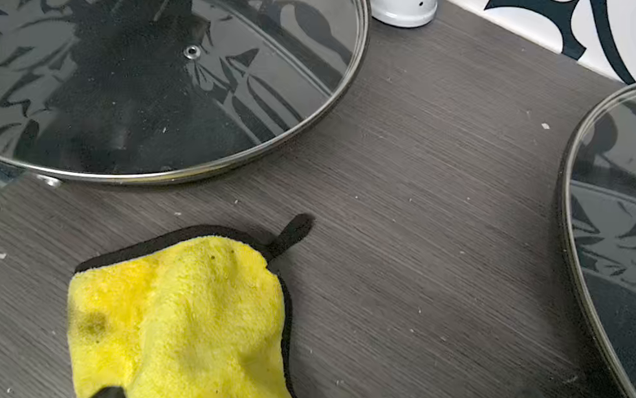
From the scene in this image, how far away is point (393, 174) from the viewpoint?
0.360 meters

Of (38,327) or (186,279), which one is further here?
(38,327)

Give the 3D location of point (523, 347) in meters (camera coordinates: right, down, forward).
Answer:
(0.141, 0.093, 0.303)

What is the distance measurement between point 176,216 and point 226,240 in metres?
0.065

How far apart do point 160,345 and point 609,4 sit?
19.45 inches

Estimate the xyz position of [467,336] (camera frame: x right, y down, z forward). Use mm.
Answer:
(102, 86, 303)

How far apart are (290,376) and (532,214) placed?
22.6 centimetres

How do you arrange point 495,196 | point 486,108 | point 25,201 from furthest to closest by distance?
1. point 486,108
2. point 495,196
3. point 25,201

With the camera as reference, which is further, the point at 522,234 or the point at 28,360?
the point at 522,234

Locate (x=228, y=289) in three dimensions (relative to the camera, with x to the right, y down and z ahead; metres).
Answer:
(-0.054, 0.049, 0.268)

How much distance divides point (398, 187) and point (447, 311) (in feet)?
0.318

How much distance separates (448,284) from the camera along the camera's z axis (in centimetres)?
31.9

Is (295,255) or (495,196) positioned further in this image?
(495,196)

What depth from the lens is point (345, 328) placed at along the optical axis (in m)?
0.298

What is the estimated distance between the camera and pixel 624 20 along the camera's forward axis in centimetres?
42.4

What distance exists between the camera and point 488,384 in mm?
290

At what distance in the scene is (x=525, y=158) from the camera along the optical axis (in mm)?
382

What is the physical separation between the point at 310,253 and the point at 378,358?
80mm

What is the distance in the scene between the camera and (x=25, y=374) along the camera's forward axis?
0.270 metres

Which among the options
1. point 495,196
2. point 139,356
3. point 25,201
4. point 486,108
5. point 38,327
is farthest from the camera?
point 486,108

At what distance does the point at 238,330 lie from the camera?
0.255 m

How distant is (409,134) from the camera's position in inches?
15.07

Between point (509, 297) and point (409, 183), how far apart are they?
10.9cm
